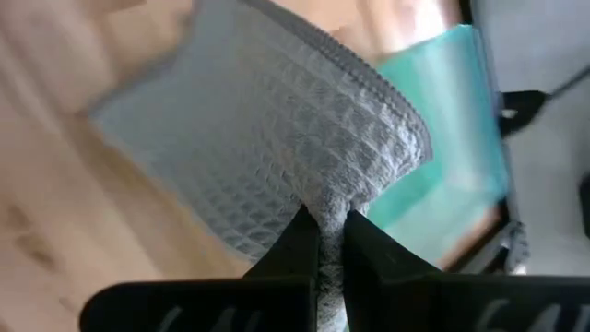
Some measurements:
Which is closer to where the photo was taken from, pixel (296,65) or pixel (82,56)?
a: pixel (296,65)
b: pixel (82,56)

a

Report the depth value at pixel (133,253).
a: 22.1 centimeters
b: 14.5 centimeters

a

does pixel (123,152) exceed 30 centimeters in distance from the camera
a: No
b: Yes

a

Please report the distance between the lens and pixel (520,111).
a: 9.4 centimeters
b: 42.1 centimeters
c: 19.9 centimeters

b

